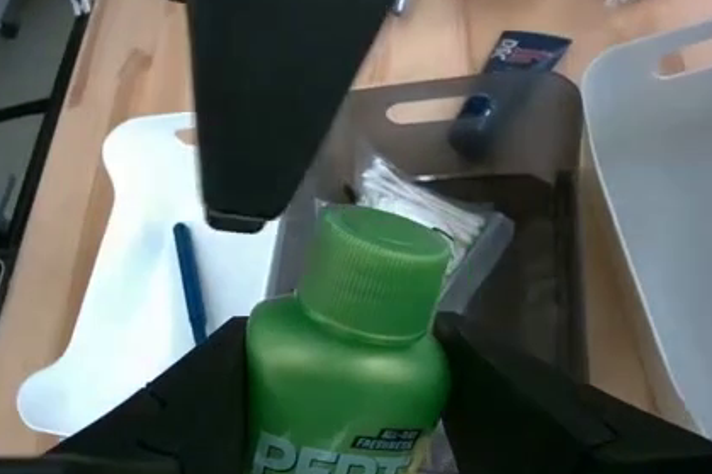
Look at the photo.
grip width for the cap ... 2 cm
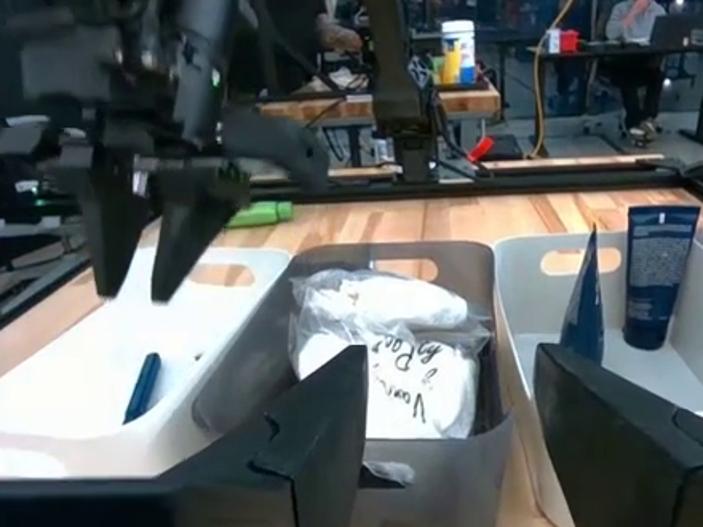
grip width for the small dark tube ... 4 cm
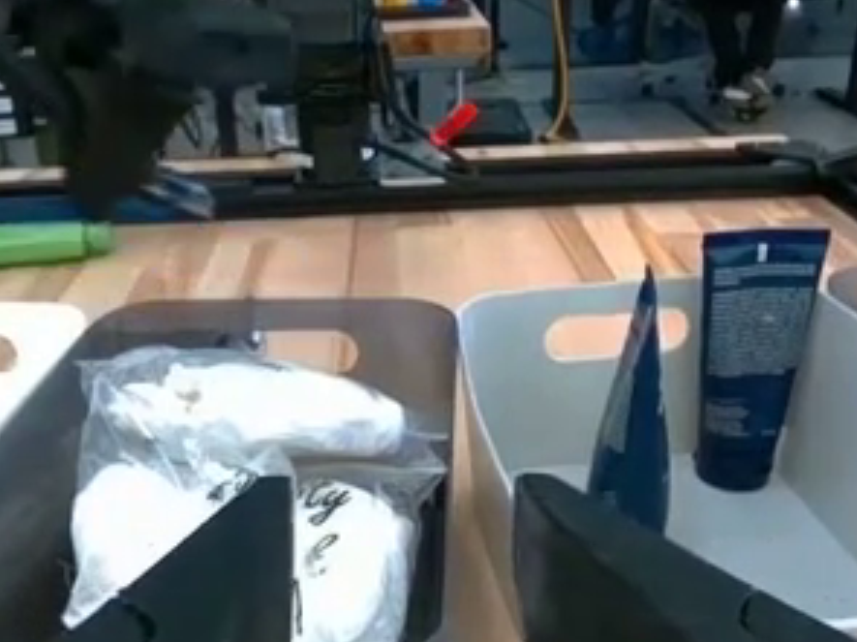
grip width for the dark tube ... 4 cm
